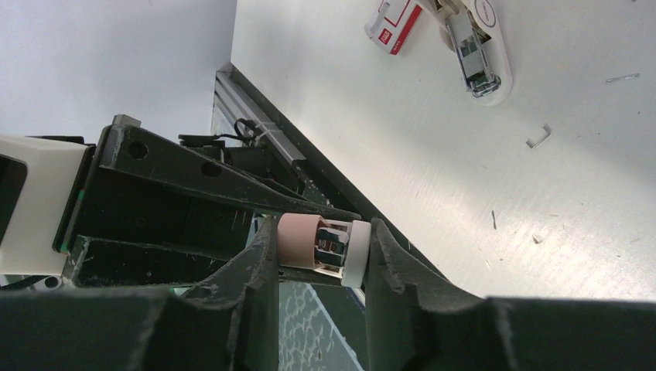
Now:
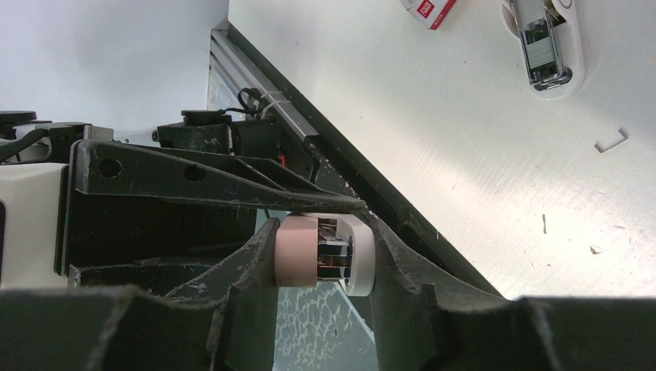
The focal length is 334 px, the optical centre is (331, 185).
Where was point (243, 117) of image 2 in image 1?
[236, 143]
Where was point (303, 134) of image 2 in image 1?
[291, 159]
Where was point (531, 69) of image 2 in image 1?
[468, 79]
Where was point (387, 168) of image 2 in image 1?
[362, 182]
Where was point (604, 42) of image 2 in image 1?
[524, 54]
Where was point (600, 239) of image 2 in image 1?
[540, 228]
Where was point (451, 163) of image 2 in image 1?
[414, 171]
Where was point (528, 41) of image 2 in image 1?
[463, 55]
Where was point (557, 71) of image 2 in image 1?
[487, 79]
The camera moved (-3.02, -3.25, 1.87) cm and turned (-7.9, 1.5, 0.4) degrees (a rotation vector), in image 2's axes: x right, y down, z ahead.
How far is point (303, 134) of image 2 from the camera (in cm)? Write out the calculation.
Same point in image 1: (291, 159)
Lens distortion: small
Corrected for the turn = (291, 159) rotated by (7.9, -1.5, -0.4) degrees = (281, 112)
Disparity in x = 281 - 303 = -22 px
Pixels from centre = 281 - 331 = -50 px
Depth = (focal length · move right - pixels from centre · move ahead) / disparity = (334 · (-3.02) - (-50) · 1.87) / (-22) = (-1008.68 - (-93.5)) / (-22) = -915.18 / (-22) = 41.6 cm
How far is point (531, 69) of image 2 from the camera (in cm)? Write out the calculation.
Same point in image 1: (468, 79)
Lens distortion: small
Corrected for the turn = (468, 79) rotated by (7.9, -1.5, -0.4) degrees = (464, 26)
Disparity in x = 464 - 531 = -67 px
Pixels from centre = 464 - 331 = 133 px
Depth = (focal length · move right - pixels from centre · move ahead) / disparity = (334 · (-3.02) - 133 · 1.87) / (-67) = (-1008.68 - 248.71) / (-67) = -1257.39 / (-67) = 18.8 cm
